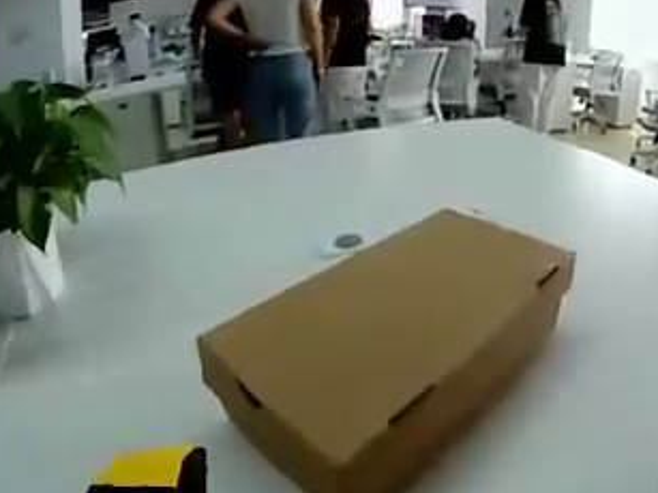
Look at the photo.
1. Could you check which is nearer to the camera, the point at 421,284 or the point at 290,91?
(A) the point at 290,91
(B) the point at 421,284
B
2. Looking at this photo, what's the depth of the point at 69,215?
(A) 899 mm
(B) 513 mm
B
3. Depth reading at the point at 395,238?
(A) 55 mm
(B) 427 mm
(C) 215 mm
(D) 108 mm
B
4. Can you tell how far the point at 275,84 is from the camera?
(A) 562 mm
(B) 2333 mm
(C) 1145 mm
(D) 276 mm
B
